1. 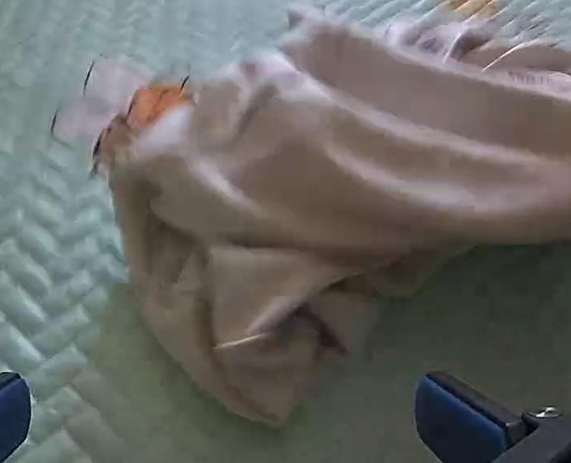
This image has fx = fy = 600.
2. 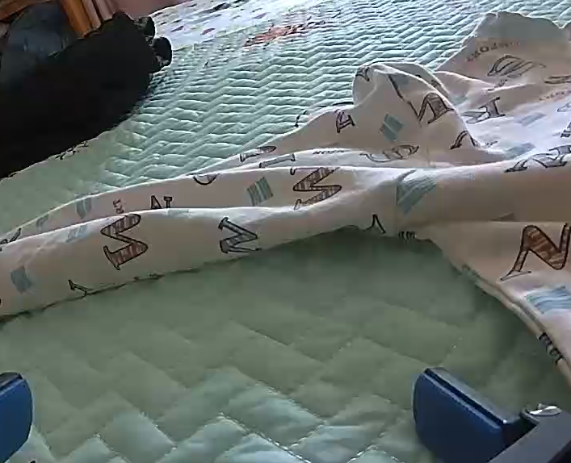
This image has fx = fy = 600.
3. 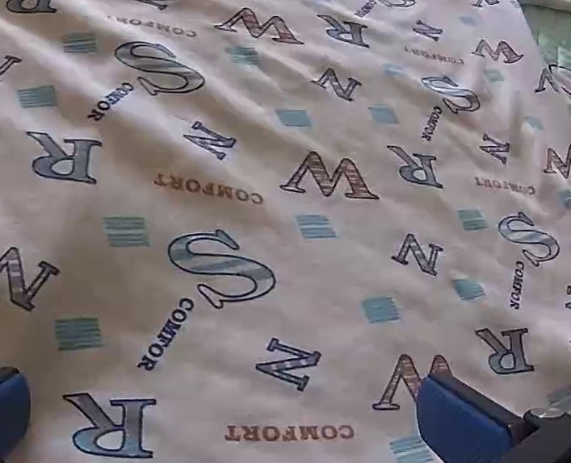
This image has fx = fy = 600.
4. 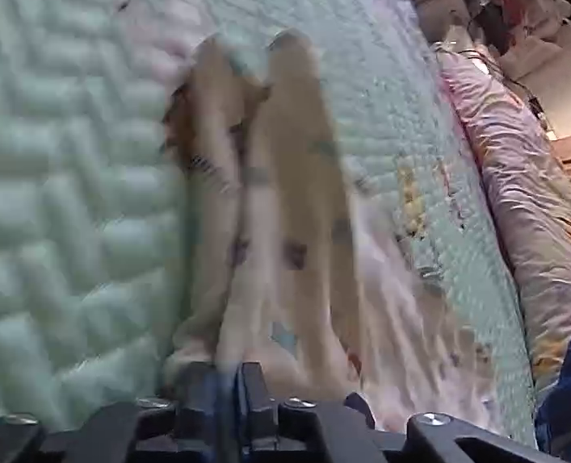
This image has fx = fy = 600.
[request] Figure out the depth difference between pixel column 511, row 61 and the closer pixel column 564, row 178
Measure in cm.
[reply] 86 cm
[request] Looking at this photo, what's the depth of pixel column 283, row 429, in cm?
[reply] 11 cm
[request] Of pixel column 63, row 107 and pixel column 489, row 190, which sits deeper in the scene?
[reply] pixel column 489, row 190
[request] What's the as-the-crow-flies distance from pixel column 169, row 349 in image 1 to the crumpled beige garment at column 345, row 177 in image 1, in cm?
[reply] 11 cm
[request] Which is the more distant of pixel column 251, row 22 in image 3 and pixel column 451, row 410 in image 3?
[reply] pixel column 251, row 22 in image 3
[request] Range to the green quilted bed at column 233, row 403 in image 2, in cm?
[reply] 17 cm
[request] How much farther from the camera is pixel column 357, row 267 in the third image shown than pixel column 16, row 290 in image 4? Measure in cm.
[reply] 9 cm
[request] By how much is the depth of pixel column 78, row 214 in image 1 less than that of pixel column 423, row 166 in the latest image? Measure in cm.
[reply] 36 cm
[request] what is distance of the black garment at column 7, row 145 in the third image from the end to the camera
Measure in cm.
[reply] 51 cm
